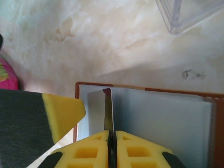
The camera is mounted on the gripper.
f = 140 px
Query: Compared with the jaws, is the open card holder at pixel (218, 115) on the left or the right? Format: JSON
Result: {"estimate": "right"}
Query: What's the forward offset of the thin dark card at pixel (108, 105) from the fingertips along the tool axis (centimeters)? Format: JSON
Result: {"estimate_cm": 3.1}
